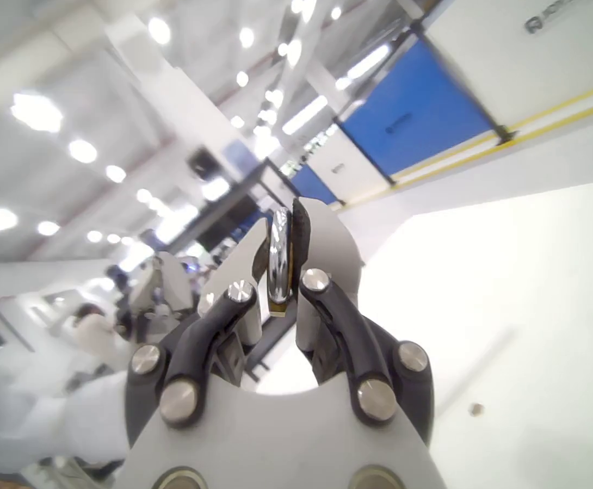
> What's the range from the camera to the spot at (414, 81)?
214 cm.
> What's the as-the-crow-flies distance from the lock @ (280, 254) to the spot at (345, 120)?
332 cm.
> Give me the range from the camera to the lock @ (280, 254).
11 cm.
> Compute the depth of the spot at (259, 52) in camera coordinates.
362 cm.
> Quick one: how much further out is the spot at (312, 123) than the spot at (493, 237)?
468 cm.
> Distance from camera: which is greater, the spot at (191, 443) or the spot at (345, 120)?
The spot at (345, 120).
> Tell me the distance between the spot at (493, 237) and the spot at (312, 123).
528 cm.
